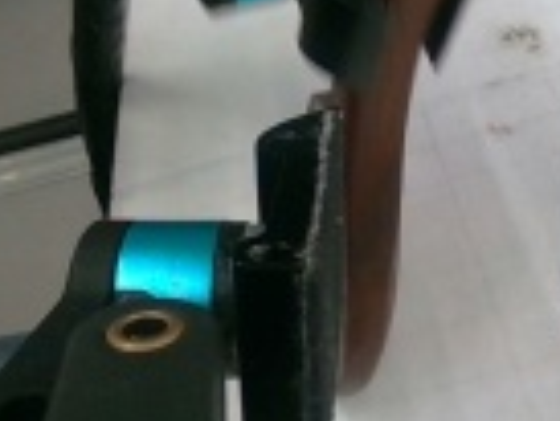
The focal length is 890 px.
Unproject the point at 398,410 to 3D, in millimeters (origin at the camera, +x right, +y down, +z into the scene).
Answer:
(33, 54, 244)

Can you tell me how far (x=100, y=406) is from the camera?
0.06 meters

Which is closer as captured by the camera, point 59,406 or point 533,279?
point 59,406

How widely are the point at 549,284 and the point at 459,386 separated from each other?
0.140ft

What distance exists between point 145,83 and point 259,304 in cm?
33.8

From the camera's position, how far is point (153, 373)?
0.06 meters

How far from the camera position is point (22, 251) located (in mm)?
1410

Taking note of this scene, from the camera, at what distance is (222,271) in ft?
0.25

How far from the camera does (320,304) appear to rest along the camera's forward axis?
0.07 m

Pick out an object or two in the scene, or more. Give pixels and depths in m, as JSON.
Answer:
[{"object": "spoon", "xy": [402, 71], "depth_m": 0.155}]

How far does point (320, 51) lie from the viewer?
0.488 feet

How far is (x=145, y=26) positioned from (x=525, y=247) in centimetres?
23.9

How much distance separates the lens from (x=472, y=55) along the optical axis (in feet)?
1.14

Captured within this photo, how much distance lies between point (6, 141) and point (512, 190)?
4.667 ft

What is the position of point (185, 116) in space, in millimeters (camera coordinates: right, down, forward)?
(-38, -39, 371)

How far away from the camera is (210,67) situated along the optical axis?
1.291 feet

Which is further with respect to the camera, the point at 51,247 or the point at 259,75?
the point at 51,247
